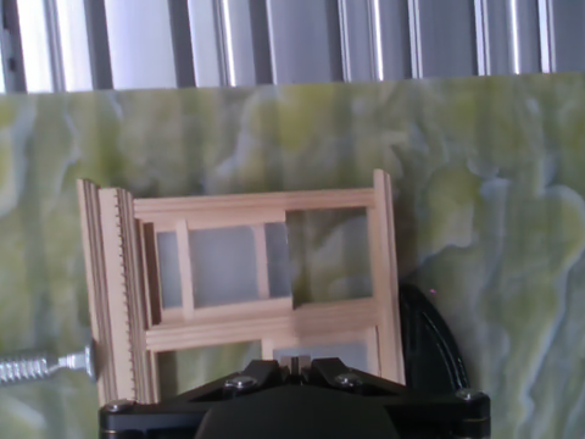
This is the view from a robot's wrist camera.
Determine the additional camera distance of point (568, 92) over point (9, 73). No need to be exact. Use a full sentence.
The additional distance from the camera to point (568, 92), beyond point (9, 73), is 5cm.

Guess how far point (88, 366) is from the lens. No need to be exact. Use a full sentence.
From the viewpoint of this photo, point (88, 366) is 25cm away.

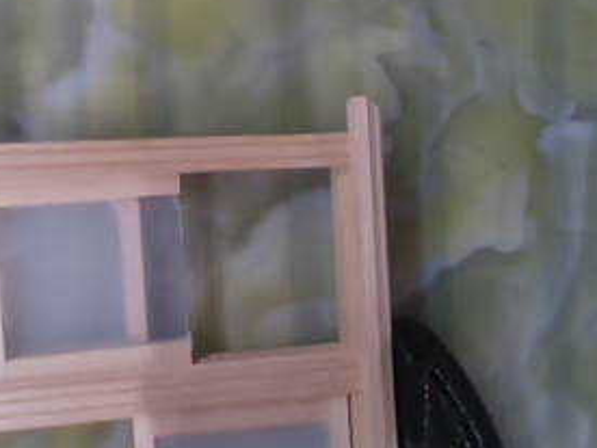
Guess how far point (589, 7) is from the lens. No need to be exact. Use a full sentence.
From the viewpoint of this photo, point (589, 7) is 30cm away.

